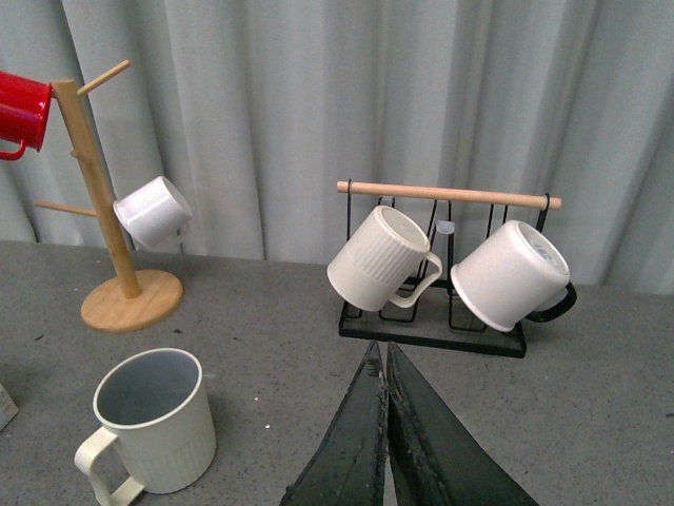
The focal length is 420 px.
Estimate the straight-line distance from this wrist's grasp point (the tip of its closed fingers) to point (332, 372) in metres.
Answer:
0.39

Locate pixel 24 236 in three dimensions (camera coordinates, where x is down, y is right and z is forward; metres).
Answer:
(-0.038, -0.556, 0.737)

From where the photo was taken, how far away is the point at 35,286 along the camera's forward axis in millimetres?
621

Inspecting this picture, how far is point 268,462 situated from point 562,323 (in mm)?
411

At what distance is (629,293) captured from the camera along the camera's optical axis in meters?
0.61

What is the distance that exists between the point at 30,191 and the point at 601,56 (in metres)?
0.87

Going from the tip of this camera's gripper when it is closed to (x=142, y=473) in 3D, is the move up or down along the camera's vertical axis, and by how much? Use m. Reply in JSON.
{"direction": "down", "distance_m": 0.150}

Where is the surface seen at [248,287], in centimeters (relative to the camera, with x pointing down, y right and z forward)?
(4.3, -13.3, 62.1)

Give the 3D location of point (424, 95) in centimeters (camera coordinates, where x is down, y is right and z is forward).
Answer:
(-20.5, 11.0, 52.7)

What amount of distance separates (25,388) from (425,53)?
59.4cm

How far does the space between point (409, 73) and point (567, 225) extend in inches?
12.71

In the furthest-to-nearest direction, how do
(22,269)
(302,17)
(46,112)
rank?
1. (22,269)
2. (302,17)
3. (46,112)

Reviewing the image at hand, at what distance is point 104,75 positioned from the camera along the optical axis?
0.43 metres

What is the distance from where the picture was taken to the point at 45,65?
541mm

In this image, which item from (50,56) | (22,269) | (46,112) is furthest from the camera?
(22,269)

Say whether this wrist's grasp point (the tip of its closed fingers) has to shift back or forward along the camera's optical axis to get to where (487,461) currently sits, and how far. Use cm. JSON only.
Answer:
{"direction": "back", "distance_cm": 3.7}

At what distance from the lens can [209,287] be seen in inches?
24.44

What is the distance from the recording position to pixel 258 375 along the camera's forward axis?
47.1cm

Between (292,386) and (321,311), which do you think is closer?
(292,386)

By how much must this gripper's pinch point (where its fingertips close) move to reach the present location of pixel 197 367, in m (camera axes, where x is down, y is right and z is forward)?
(0.069, -0.125, 0.249)

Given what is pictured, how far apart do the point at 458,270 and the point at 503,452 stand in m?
0.18

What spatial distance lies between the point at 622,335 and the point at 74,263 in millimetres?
810

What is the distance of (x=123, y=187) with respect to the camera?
0.62 m

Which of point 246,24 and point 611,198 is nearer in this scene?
point 246,24

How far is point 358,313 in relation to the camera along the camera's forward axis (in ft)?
1.83

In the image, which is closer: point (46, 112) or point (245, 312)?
point (46, 112)

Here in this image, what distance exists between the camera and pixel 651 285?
2.043ft
